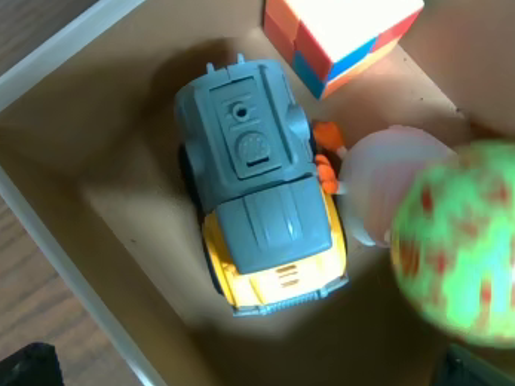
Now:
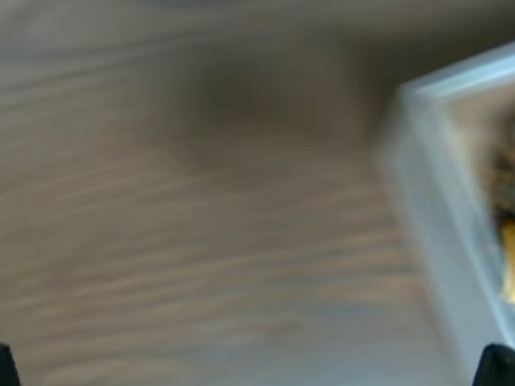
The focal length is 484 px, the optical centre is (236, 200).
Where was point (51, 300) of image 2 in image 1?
out of view
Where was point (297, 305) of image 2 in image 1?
hidden
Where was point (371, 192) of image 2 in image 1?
hidden
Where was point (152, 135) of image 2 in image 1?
out of view
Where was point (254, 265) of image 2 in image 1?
out of view
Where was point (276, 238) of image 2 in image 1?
out of view
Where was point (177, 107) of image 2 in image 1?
out of view
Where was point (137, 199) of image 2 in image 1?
out of view
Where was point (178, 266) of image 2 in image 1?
out of view
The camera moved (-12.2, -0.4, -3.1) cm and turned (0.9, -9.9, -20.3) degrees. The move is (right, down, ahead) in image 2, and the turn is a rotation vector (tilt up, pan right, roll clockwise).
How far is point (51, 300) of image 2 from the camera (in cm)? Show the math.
In image 1: out of view, so can't triangulate
Depth: about 30.6 cm
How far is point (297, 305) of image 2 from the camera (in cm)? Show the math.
In image 1: hidden, so can't triangulate
Depth: about 28.6 cm
